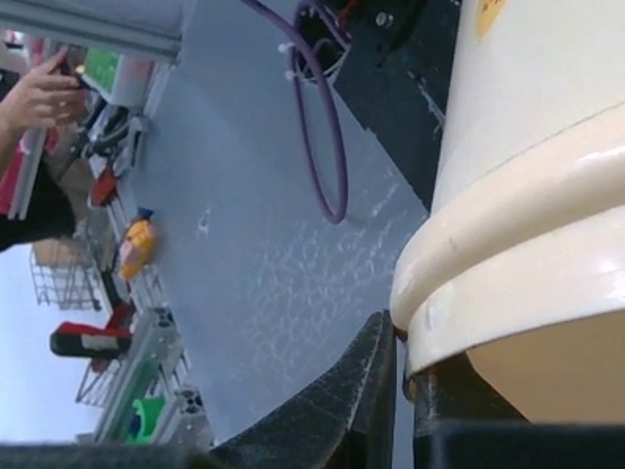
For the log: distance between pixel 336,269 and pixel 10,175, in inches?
It's about 41.6 inches.
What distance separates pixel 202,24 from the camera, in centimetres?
Around 81.5 centimetres.
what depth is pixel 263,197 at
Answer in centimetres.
The depth is 67.7 centimetres.
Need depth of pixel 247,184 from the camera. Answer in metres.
0.703 metres or so.
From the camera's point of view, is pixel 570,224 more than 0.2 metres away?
no
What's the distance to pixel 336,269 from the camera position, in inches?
It's 22.3 inches away.
